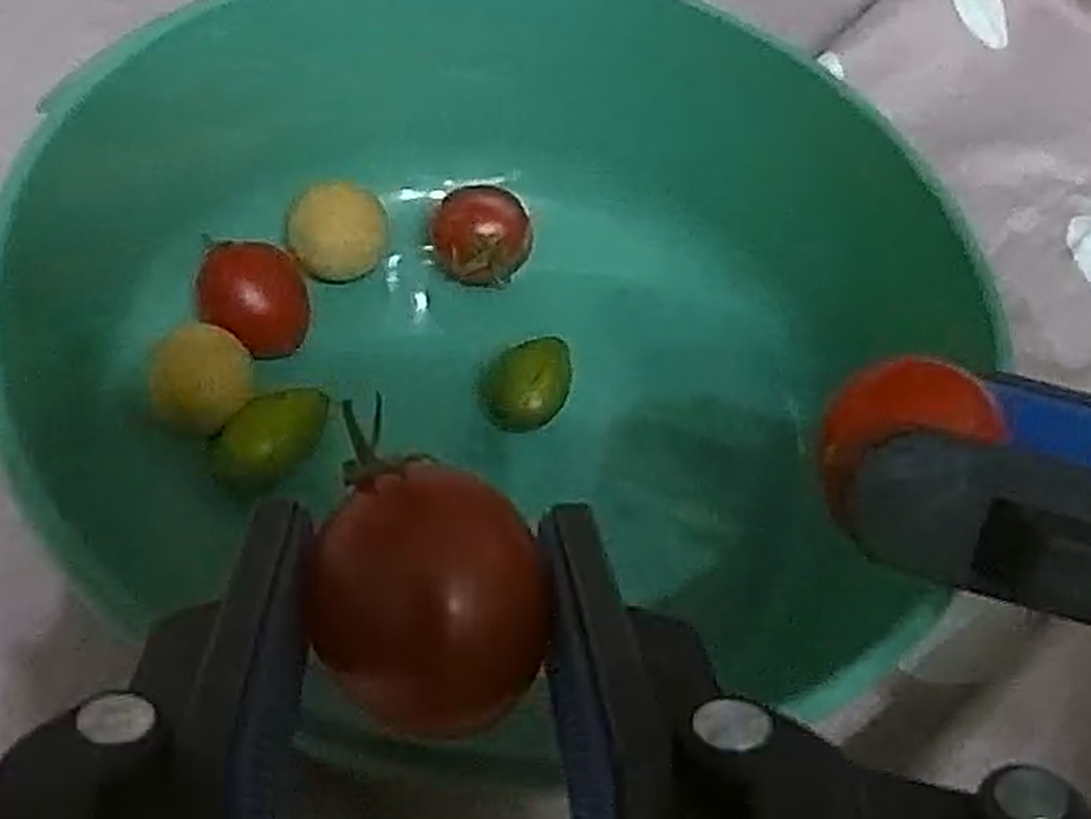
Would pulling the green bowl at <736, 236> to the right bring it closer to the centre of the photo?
No.

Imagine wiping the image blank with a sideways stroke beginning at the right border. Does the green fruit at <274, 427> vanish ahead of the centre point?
No.

